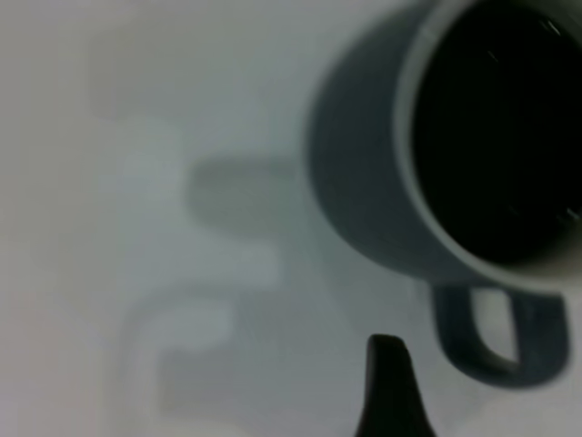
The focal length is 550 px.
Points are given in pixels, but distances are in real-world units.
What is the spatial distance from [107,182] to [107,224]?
1.6 cm

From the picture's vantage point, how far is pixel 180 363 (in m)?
0.214

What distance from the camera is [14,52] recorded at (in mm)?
199

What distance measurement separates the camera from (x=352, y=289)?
0.739ft

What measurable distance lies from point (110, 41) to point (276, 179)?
7.9 centimetres

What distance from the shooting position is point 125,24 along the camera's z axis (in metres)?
0.205

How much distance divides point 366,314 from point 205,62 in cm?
11.9

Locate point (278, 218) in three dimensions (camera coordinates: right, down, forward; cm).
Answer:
(-0.3, -0.2, 21.7)

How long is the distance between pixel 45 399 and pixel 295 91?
14.9cm

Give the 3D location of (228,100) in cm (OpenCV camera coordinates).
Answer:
(-2.2, -4.7, 21.3)

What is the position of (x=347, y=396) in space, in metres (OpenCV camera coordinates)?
(0.025, 0.071, 0.228)

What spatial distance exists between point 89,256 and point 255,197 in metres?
0.066

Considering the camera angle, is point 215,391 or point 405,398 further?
point 215,391

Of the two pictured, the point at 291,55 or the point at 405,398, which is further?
the point at 291,55

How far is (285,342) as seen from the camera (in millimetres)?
221

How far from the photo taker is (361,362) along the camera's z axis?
22.8 centimetres

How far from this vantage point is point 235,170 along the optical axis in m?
0.214

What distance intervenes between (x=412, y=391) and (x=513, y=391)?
0.565ft

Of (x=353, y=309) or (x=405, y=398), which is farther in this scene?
(x=353, y=309)

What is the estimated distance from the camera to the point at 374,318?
0.229 meters

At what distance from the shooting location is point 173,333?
21.3 centimetres
